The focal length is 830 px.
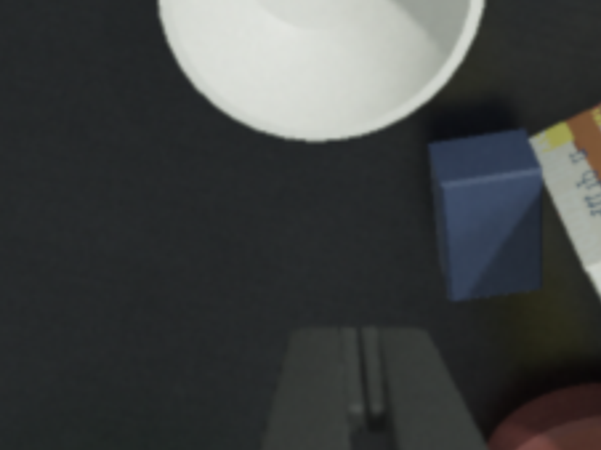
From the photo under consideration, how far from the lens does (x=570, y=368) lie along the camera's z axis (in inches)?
13.59

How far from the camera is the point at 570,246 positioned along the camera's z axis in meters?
0.306

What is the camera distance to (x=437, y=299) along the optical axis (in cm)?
32.1

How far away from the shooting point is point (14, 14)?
248 mm

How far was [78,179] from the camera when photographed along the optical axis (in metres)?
0.284

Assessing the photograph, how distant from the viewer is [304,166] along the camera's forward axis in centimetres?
28.3
